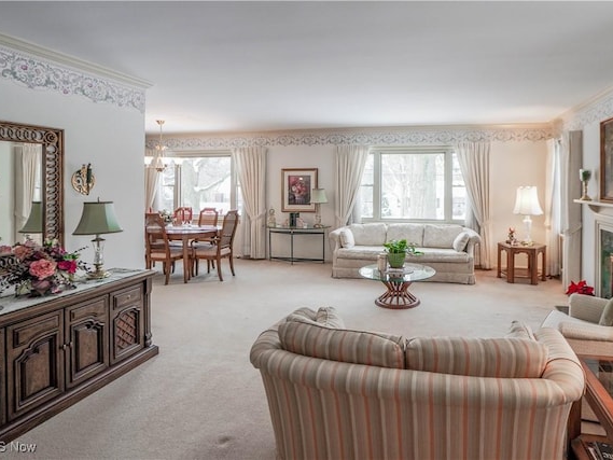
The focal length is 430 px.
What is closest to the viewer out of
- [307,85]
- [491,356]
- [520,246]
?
[491,356]

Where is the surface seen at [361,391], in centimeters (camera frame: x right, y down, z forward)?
(19, 57, 151)

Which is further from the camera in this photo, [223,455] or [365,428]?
[223,455]

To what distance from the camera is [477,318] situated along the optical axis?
4.55 metres

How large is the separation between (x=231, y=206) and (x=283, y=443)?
7.16 m

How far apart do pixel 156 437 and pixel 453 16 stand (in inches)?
121

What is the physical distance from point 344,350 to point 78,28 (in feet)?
9.31

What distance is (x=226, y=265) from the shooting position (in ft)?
25.9

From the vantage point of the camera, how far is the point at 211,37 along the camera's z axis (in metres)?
3.18

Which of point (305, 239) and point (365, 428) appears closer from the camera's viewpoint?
point (365, 428)

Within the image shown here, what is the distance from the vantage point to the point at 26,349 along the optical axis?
2542mm

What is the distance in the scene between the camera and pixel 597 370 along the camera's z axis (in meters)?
2.06

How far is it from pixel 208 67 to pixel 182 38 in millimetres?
777

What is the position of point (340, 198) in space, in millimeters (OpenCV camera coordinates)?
(633, -570, 7917)

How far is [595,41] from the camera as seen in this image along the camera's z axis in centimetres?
320

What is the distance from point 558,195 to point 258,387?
18.5 ft

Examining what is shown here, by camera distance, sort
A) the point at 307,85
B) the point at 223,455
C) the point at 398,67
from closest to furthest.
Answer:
the point at 223,455 → the point at 398,67 → the point at 307,85

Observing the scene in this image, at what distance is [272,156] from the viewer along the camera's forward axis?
836 centimetres

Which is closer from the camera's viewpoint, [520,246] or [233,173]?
[520,246]

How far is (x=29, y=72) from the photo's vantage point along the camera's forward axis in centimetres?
334

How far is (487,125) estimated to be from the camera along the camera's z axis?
7206 mm

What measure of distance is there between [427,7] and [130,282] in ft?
9.26

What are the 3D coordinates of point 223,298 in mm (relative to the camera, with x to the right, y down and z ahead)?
(-1035, 863, 5468)
